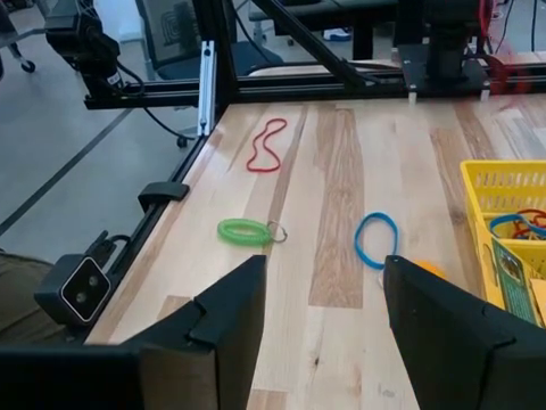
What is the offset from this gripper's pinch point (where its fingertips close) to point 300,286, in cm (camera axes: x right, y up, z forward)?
(1.0, -5.4, 22.3)

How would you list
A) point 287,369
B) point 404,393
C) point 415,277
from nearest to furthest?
point 415,277, point 404,393, point 287,369

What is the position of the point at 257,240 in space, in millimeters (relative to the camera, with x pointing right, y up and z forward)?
(-15, -36, 378)

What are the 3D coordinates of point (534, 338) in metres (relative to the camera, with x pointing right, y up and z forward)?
(0.042, -0.022, 0.057)

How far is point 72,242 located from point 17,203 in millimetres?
593

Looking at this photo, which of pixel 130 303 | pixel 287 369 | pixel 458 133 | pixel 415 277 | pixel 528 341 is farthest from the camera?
pixel 458 133

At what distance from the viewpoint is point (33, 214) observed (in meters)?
1.954

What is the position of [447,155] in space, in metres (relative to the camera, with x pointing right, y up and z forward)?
(0.219, 0.062, 0.453)

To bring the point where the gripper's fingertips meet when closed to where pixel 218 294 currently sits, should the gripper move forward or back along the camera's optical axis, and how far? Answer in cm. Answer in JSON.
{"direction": "back", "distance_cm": 3.0}

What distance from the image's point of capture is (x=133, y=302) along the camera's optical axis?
0.345 metres

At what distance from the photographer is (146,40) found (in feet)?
5.863

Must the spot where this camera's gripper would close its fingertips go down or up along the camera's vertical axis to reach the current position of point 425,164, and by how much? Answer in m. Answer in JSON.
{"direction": "up", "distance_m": 0.068}

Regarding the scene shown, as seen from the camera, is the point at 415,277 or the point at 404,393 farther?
the point at 404,393

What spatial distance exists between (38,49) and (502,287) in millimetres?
5385

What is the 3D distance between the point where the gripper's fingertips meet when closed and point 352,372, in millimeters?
192

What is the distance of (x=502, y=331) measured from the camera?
0.060m

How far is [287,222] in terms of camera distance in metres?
0.398

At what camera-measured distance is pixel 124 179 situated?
82.60 inches

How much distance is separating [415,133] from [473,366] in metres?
0.487

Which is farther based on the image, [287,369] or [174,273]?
[174,273]

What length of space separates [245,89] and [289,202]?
0.307 m

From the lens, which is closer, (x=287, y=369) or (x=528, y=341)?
(x=528, y=341)

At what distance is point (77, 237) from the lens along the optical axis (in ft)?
5.773

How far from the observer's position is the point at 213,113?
590 mm

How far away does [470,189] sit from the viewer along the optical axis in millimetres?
312

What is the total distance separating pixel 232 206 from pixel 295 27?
0.303 meters

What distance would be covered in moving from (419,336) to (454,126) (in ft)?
1.623
